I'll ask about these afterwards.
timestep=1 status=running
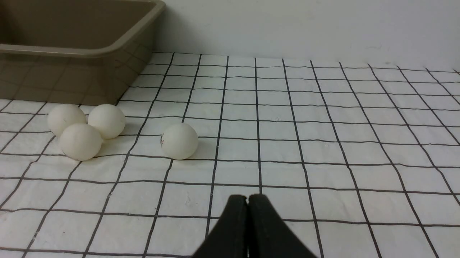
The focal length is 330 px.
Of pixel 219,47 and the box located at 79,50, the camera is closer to the box located at 79,50.
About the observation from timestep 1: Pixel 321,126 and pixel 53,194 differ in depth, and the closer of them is pixel 53,194.
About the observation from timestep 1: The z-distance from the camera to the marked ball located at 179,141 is 34 centimetres.
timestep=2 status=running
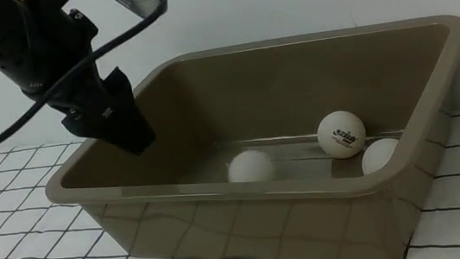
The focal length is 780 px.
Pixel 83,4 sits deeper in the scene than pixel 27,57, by 25 centimetres.
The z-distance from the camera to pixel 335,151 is 66 centimetres.
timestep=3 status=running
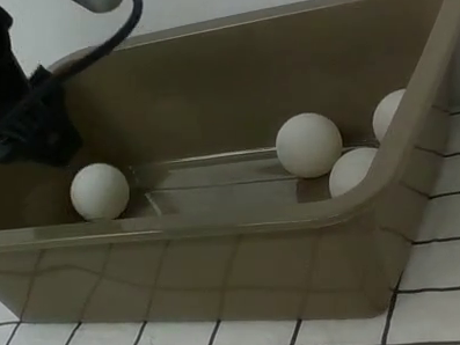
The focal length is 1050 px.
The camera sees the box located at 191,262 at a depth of 55 centimetres.
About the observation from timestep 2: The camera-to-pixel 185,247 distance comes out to 62 centimetres.
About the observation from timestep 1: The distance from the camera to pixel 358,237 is 28 centimetres.
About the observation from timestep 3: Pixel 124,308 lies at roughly 61 centimetres from the camera.
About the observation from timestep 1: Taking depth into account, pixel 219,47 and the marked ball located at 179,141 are 29 centimetres apart.
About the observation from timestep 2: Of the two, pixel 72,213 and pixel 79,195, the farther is pixel 72,213.
